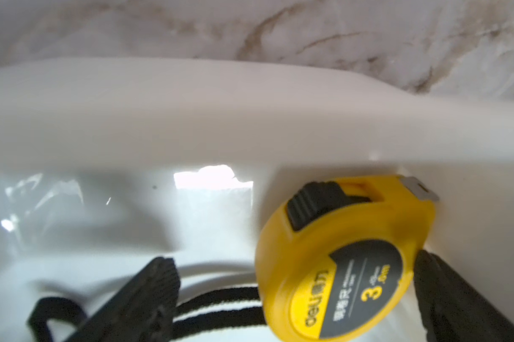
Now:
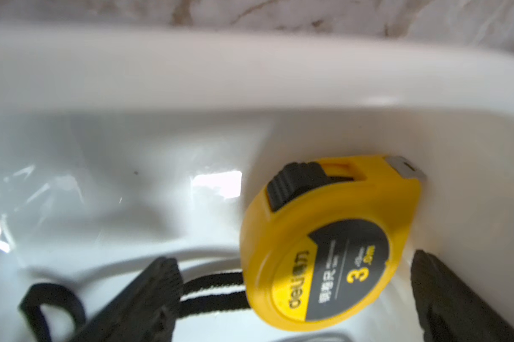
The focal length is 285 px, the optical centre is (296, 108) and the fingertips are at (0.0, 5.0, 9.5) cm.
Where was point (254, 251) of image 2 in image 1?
[273, 269]
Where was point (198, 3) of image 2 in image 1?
[270, 32]
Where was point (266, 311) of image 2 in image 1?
[283, 329]
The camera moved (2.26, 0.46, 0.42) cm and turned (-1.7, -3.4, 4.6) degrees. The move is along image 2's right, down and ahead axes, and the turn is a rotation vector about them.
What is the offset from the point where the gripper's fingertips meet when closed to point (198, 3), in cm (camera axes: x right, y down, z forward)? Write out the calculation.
Match in image 1: (270, 32)
Lens distortion: small
Corrected for the turn = (270, 32) rotated by (1.7, 3.4, -4.6) degrees = (280, 25)
Shift in x = 280 - 198 = 82 px
Pixels from centre = 280 - 296 = -16 px
Depth = (focal length × move right - pixels from centre × move ahead) / shift = (285 × 2.26 - (-16) × 0.42) / 82 = (644.1 - (-6.72)) / 82 = 650.82 / 82 = 7.9 cm
Right of the camera = (x - centre x) × depth / focal length = (198 - 296) × 7.9 / 285 = -2.7 cm
Down from the camera = (y - centre y) × depth / focal length = (3 - 108) × 7.9 / 285 = -2.9 cm
From the fingertips = (right, down, depth) - fingertips = (-2.7, -2.9, 7.9) - (0.0, 5.0, 9.5) = (-2.7, -7.9, -1.6) cm
Is that point where the fingertips would close? no
